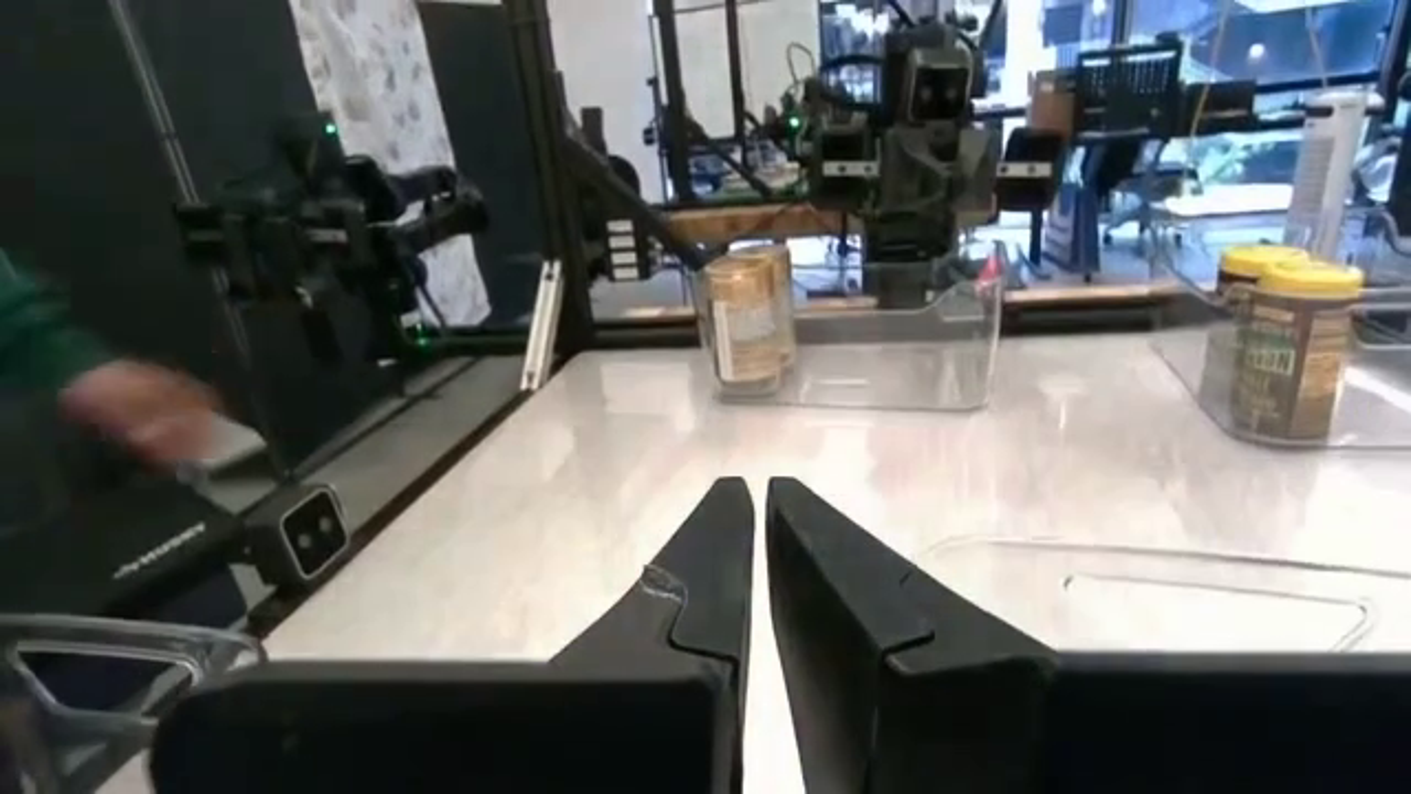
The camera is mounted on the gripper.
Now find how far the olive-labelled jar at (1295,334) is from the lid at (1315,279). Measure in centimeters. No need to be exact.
Roughly 3 cm.

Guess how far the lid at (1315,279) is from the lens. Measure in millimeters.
Roughly 418 mm.

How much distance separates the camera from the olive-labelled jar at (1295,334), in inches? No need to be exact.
Roughly 17 in.

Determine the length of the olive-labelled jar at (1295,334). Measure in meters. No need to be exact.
Roughly 0.11 m.

